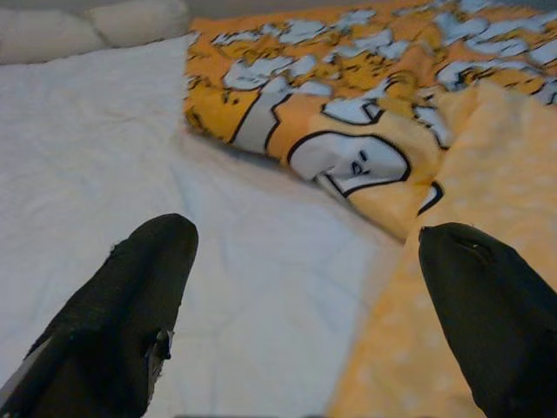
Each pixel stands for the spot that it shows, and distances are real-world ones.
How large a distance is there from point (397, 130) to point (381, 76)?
318mm

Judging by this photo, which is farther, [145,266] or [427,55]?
[427,55]

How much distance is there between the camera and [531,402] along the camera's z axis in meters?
0.062

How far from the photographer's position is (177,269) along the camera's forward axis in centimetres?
8.8

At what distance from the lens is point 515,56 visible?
61.8 cm

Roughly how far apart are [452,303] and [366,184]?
27.3 cm

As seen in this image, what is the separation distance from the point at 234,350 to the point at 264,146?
232 mm

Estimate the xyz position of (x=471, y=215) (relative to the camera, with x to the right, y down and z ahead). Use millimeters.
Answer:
(147, 2, 273)

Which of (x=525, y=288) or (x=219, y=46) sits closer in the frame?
(x=525, y=288)

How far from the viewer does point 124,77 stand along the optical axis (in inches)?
31.09

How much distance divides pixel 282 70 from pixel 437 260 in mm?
650

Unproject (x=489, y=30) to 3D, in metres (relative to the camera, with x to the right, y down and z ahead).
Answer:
(0.442, -0.387, 0.746)

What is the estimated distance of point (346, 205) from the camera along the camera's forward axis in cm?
36.9

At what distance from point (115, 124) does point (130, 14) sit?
58.0 centimetres

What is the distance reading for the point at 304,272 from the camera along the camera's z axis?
0.311 metres

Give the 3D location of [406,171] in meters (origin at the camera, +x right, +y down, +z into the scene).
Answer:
(0.122, -0.040, 0.345)

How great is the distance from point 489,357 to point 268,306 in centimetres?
22.8

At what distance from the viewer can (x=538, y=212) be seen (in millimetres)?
263

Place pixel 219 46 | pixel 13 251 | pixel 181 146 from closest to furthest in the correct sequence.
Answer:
pixel 13 251, pixel 181 146, pixel 219 46

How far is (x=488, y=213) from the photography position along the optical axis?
272 mm

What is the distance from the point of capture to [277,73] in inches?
26.28

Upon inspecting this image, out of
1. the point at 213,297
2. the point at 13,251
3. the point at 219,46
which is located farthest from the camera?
the point at 219,46

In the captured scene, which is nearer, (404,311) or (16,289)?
(404,311)
